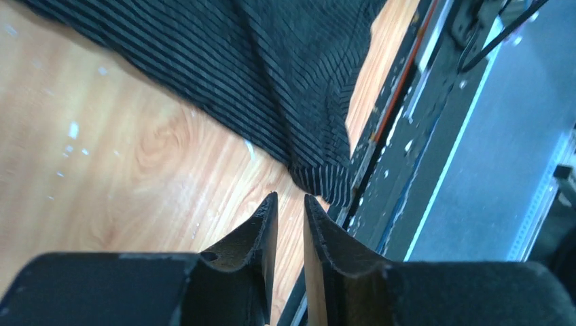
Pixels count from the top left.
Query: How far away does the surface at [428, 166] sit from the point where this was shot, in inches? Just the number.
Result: 14.0
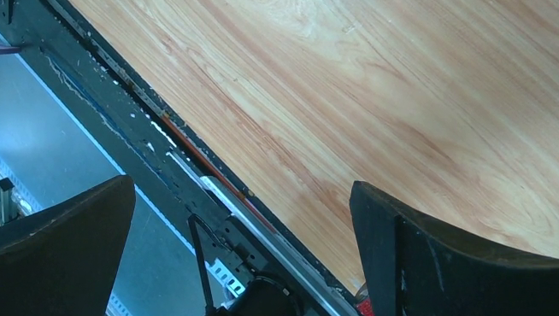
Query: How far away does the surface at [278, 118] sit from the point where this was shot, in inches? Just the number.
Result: 12.5
